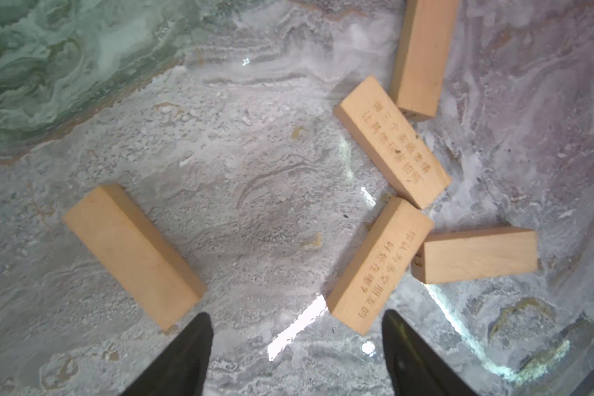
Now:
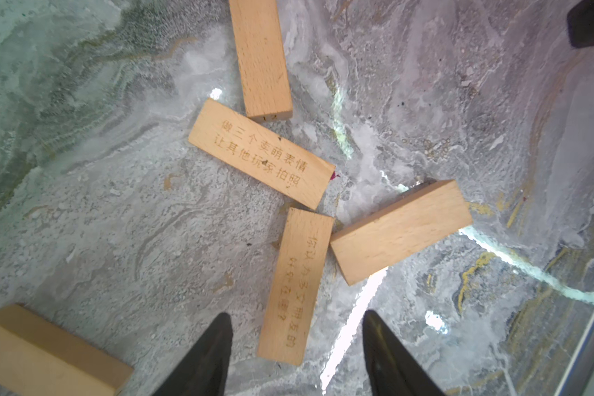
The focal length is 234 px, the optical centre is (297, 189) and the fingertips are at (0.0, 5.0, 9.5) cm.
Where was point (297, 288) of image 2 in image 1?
[384, 269]
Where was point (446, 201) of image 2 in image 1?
[524, 245]
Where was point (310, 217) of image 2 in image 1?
[415, 214]
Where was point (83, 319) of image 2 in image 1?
[176, 224]
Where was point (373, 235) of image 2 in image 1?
[459, 250]
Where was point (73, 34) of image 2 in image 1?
out of view
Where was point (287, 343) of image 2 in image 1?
[360, 313]
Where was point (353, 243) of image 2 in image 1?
[440, 250]
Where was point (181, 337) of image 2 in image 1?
[258, 274]
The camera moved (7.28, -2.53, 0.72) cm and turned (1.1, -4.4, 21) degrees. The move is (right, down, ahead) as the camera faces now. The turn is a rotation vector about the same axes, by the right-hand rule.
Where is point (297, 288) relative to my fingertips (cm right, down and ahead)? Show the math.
Same point in image 1: (384, 269)
Lens distortion: small
With the camera's turn undone = (384, 269) rotated by (-1.1, 4.4, -21) degrees = (430, 235)
Parallax in x = 430 - 297 = 133 px
Pixels from centre = 430 - 297 = 133 px
Depth = (focal length × move right - pixels from centre × move ahead) / parallax = (234 × 7.28 - 133 × 0.72) / 133 = (1703.52 - 95.76) / 133 = 1607.76 / 133 = 12.1 cm
Right of the camera ≈ 0.0 cm
Down from the camera ≈ 4.7 cm
Offset = (right, down, depth) - fingertips = (0.0, 4.7, 12.1) - (0.0, 5.0, 9.5) = (0.0, -0.3, 2.6) cm
Is that point where the fingertips would close? no
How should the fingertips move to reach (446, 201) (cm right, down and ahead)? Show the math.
Same point in image 1: (524, 245)
Lens distortion: small
With the camera's turn undone = (524, 245) rotated by (-1.1, 4.4, -21) degrees = (568, 159)
Parallax in x = 568 - 446 = 122 px
Pixels from centre = 568 - 297 = 271 px
Depth = (focal length × move right - pixels from centre × move ahead) / parallax = (234 × 7.28 - 271 × 0.72) / 122 = (1703.52 - 195.12) / 122 = 1508.4 / 122 = 12.4 cm
Right of the camera = (x - centre x) × depth / focal length = (446 - 297) × 12.4 / 234 = 7.9 cm
Down from the camera = (y - centre y) × depth / focal length = (201 - 189) × 12.4 / 234 = 0.6 cm
Offset = (right, down, depth) - fingertips = (7.9, 0.6, 12.4) - (0.0, 5.0, 9.5) = (7.9, -4.4, 2.9) cm
Is that point where the fingertips would close? no
